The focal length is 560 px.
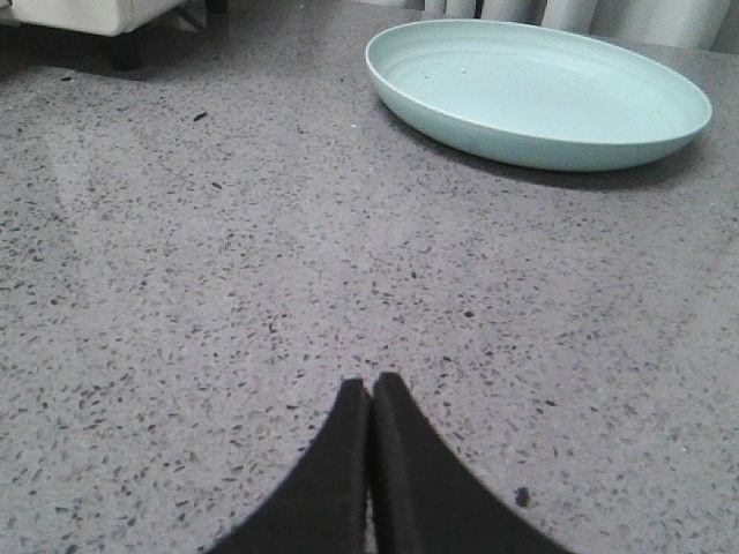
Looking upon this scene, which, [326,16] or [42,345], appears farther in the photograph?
[326,16]

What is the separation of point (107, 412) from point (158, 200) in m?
0.109

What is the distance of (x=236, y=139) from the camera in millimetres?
293

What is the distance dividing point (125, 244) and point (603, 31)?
0.516m

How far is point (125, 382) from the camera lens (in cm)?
16.5

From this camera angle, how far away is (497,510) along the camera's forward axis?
0.224 ft

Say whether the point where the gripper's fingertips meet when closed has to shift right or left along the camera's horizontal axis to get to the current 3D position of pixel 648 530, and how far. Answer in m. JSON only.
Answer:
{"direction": "right", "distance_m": 0.070}

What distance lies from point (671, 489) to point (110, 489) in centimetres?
14.7

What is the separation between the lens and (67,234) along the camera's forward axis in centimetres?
21.6

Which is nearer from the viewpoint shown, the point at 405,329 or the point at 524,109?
the point at 405,329

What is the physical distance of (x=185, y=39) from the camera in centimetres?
40.4

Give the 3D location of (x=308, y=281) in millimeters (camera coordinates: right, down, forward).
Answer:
(-24, 6, 209)

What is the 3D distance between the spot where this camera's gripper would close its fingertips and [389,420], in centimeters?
2.5

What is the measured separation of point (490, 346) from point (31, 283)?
0.157 m

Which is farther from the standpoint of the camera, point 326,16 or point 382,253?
point 326,16

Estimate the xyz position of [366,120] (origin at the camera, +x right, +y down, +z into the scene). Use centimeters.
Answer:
(-0.4, -8.4, 32.8)

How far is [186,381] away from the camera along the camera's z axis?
0.551ft

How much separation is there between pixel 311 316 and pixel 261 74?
0.750 feet

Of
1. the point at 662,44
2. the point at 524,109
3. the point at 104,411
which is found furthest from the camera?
the point at 662,44

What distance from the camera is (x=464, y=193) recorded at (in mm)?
272

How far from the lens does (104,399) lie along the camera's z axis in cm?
16.0

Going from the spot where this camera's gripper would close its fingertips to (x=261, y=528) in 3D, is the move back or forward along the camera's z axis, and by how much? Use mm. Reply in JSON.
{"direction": "back", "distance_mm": 51}

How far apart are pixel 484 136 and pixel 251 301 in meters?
0.141

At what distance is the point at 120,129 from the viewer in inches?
11.27

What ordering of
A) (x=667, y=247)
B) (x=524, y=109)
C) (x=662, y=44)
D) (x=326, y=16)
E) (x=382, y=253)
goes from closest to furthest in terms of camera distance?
(x=382, y=253)
(x=667, y=247)
(x=524, y=109)
(x=326, y=16)
(x=662, y=44)

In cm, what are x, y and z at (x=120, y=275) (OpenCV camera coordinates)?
(-9.0, 0.4, 20.1)

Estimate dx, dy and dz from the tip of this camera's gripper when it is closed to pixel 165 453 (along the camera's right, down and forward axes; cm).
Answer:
(-5.5, 1.7, 3.2)
